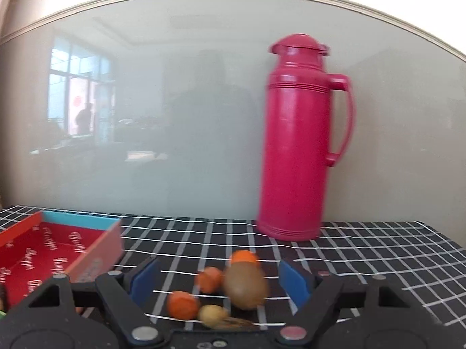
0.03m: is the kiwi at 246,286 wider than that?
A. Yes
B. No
A. Yes

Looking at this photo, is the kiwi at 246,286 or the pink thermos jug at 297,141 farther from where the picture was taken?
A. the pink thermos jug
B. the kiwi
A. the pink thermos jug

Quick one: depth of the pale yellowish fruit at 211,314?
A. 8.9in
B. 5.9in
A. 8.9in

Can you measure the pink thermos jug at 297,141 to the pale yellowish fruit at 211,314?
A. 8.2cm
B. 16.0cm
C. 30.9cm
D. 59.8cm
C. 30.9cm

